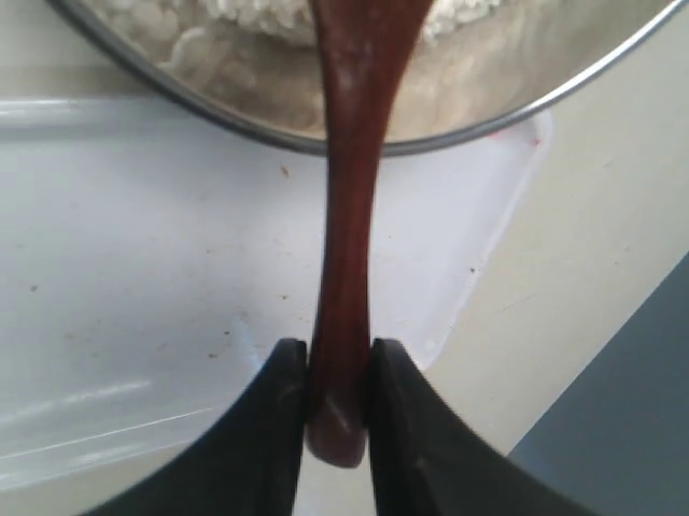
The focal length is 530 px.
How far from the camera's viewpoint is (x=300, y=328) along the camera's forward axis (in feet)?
0.801

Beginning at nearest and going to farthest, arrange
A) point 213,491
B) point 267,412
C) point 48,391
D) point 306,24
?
1. point 213,491
2. point 267,412
3. point 306,24
4. point 48,391

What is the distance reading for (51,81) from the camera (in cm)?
13.2

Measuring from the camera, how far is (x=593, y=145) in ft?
0.768

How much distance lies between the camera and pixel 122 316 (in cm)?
19.7

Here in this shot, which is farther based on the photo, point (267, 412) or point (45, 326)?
point (45, 326)

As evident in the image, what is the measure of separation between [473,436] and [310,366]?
1.55 inches

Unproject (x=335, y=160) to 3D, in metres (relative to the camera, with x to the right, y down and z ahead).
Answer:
(-0.001, -0.013, 0.091)

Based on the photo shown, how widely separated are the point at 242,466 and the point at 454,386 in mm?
316

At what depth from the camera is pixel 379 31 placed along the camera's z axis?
0.083m

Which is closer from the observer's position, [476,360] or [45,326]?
[45,326]

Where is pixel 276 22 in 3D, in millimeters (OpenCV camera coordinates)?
(-13, -42, 105)

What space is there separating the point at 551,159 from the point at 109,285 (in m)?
0.183

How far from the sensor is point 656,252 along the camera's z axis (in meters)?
0.333

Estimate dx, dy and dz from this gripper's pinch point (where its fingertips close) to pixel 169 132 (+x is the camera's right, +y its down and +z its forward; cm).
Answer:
(-4.9, -6.2, 3.3)

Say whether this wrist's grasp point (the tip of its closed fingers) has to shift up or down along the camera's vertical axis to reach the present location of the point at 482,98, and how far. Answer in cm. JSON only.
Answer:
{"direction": "up", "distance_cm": 6.1}

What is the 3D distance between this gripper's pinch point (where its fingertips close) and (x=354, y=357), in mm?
15

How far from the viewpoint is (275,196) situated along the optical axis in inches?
7.24

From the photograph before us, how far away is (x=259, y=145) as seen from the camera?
16.7cm

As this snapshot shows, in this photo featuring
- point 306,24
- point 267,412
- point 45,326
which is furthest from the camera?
point 45,326

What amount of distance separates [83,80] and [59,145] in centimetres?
2.1

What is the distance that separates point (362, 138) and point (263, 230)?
0.361 ft

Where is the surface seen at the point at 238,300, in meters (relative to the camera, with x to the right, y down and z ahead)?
(-0.042, 0.026, 0.214)

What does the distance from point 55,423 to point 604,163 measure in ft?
0.879

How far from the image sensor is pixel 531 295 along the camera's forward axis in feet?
1.025

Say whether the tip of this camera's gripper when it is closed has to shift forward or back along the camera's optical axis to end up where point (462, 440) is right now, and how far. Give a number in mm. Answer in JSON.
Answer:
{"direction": "back", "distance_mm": 43}

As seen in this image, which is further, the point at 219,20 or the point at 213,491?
the point at 219,20
